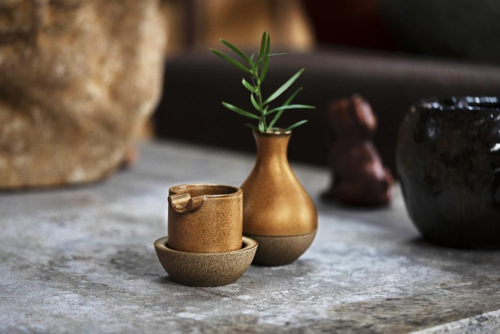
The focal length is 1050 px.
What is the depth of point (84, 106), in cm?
118.0
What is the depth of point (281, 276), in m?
0.844
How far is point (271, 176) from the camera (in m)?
0.857
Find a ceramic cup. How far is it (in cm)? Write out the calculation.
Position in the image: (205, 218)
Opposite edges: (168, 218), (242, 218)
Span in the image = 242 - 168 = 74 px
Physical span ≈ 5.6 cm
Distance from the camera = focal length * physical span / span in the image = 1050 * 5.6 / 74 = 79.5 cm
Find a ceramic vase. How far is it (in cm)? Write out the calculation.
Position in the image: (276, 204)
Opposite edges: (268, 133), (284, 263)
Span in the image = sqrt((284 - 268)^2 + (263 - 133)^2) = 131 px
Physical span ≈ 10.7 cm
Distance from the camera = focal length * physical span / span in the image = 1050 * 10.7 / 131 = 85.8 cm
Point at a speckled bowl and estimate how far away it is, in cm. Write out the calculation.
Position in the image: (205, 263)
Opposite edges: (162, 264), (250, 262)
Span in the image = sqrt((250 - 162)^2 + (264 - 262)^2) = 88 px
Physical span ≈ 6.7 cm
Distance from the camera = focal length * physical span / span in the image = 1050 * 6.7 / 88 = 79.9 cm
